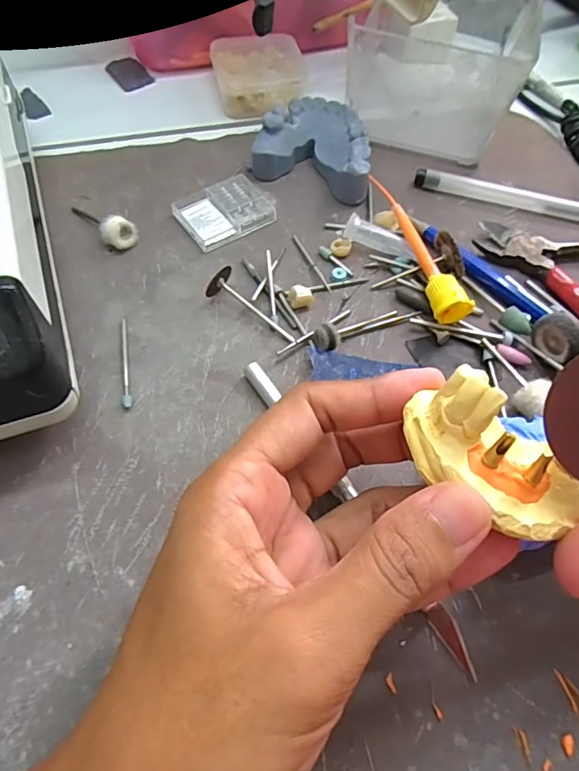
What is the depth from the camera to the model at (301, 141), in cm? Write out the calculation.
Opposite edges: (251, 151), (370, 151)
True size across the line of sight ≈ 6.6 cm
Apparent size = 370 − 251 = 119 px
Focal length ≈ 510 px
Distance = focal length × true size / apparent size = 510 × 6.6 / 119 = 28.3 cm
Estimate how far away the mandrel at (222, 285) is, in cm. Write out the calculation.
Opposite edges: (224, 266), (291, 343)
True size across the line of sight ≈ 4.6 cm
Apparent size = √((291 − 224)² + (343 − 266)²) = 102 px
Distance = focal length × true size / apparent size = 510 × 4.6 / 102 = 23.0 cm
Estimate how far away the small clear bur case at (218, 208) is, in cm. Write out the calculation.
Opposite edges: (185, 230), (268, 192)
True size across the line of sight ≈ 4.8 cm
Apparent size = √((268 − 185)² + (230 − 192)²) = 91 px
Distance = focal length × true size / apparent size = 510 × 4.8 / 91 = 26.9 cm
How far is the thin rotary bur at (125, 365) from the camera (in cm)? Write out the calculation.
Opposite edges: (125, 320), (125, 410)
True size across the line of sight ≈ 3.9 cm
Apparent size = 410 − 320 = 90 px
Distance = focal length × true size / apparent size = 510 × 3.9 / 90 = 22.1 cm
